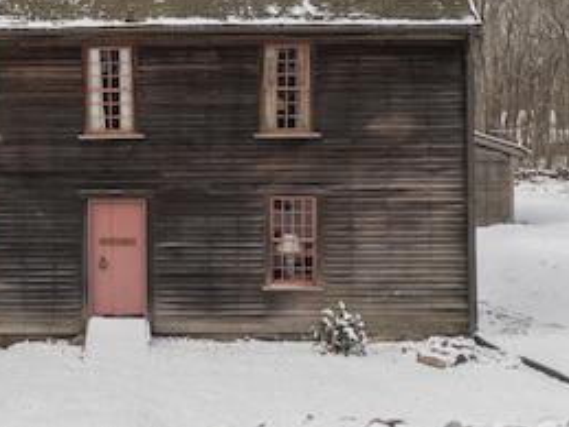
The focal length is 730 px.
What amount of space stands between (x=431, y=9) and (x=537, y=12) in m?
45.4

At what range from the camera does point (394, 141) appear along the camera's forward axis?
1340cm

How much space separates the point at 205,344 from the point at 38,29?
6129 mm

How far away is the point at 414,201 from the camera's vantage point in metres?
13.6

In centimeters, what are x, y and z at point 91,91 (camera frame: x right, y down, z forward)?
(-340, -215, 1239)

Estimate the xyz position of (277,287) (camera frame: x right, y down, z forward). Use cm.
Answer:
(-16, 128, 1330)

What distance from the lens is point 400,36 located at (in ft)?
42.4

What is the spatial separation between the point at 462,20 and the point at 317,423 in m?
7.16

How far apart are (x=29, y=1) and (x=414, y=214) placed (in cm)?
784

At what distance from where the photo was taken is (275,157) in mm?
13070

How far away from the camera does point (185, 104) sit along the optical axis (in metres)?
12.7

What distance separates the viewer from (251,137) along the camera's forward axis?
12936 millimetres

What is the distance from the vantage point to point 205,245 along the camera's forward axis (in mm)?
13051

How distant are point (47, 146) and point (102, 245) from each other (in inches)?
79.5

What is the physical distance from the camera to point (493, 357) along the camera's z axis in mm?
12881

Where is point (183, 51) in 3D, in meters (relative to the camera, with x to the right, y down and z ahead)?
(-1.78, -2.85, 12.60)

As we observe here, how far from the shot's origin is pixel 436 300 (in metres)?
13.8

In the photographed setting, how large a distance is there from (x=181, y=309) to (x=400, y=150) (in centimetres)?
480
